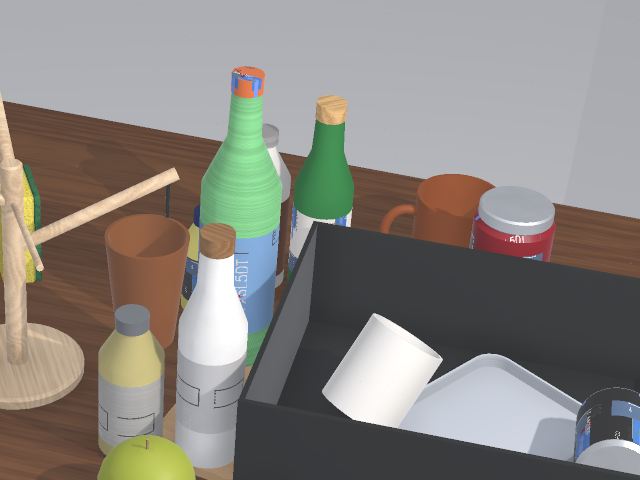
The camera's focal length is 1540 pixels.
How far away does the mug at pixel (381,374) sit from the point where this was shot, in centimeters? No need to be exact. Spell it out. one hundred thirty-eight centimetres
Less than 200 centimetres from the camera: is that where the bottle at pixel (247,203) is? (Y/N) Y
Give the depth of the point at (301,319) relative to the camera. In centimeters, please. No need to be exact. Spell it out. one hundred fifty-three centimetres
